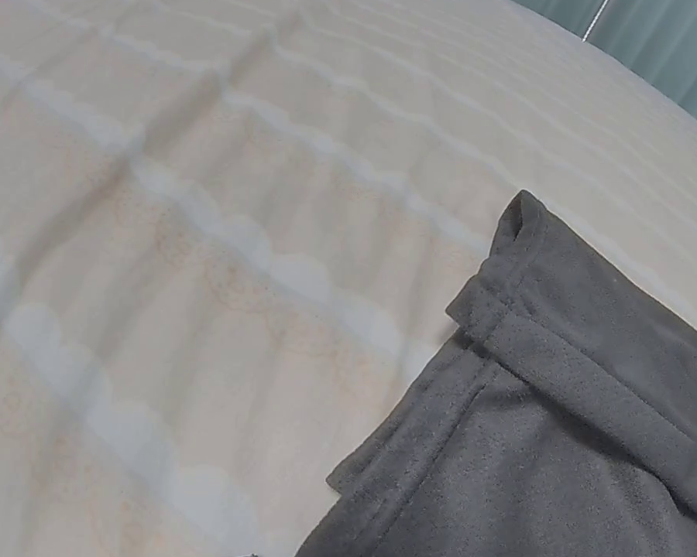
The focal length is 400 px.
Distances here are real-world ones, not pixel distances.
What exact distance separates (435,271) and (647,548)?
131 millimetres

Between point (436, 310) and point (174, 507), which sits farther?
point (436, 310)

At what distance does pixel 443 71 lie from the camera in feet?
1.097

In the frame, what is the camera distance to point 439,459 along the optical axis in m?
0.099

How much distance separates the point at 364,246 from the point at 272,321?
0.170 feet

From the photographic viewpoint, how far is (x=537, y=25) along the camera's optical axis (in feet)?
2.662

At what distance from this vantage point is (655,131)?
0.479 meters

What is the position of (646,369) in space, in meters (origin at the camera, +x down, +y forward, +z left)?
(0.031, 0.127, -0.115)

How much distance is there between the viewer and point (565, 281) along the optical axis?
149 mm

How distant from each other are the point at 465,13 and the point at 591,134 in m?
0.389

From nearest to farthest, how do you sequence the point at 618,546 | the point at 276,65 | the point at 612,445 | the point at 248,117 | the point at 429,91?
the point at 618,546, the point at 612,445, the point at 248,117, the point at 276,65, the point at 429,91

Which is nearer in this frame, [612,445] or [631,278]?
[612,445]

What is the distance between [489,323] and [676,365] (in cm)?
9.7

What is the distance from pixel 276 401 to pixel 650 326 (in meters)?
0.157

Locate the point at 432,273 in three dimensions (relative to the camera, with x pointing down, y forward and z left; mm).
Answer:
(-3, 163, -34)

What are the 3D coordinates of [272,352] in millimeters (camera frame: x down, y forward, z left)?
(22, 126, 24)

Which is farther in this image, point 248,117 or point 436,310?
point 248,117

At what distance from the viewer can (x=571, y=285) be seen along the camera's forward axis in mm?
149

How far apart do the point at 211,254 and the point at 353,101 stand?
0.503ft

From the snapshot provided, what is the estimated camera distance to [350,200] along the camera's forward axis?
0.185 meters

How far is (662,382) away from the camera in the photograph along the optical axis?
124 mm

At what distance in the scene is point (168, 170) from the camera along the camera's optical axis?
0.569 ft

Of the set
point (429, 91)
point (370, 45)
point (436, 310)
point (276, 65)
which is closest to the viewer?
point (436, 310)
